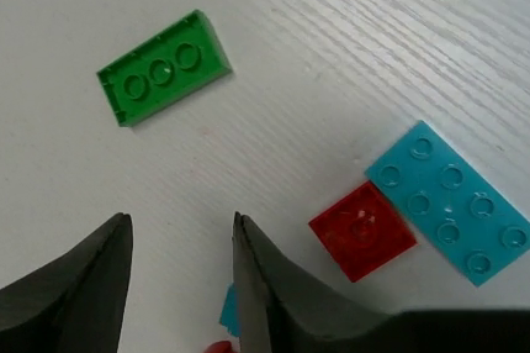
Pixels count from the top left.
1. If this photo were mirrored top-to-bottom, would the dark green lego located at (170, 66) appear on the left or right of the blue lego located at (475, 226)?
Left.
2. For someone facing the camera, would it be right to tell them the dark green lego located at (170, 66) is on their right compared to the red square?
Yes.
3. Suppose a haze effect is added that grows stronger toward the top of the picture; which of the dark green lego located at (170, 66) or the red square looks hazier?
The dark green lego.
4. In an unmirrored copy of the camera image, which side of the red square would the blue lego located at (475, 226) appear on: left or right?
Right.
